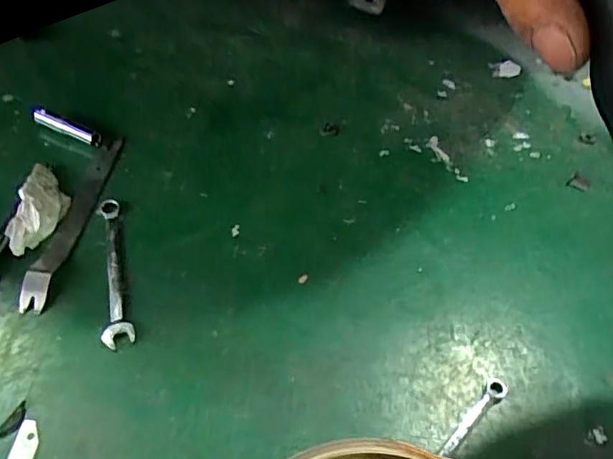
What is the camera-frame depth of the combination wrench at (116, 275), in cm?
50.5
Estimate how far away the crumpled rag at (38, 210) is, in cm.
53.0
